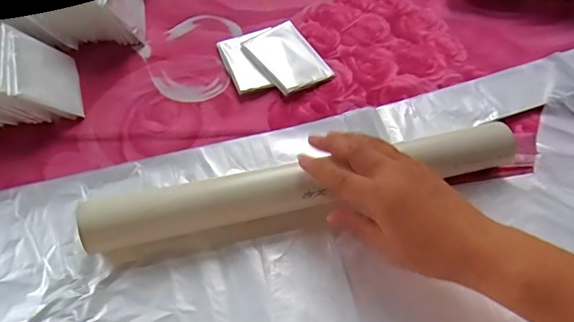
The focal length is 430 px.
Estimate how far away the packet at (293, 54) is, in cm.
45.5
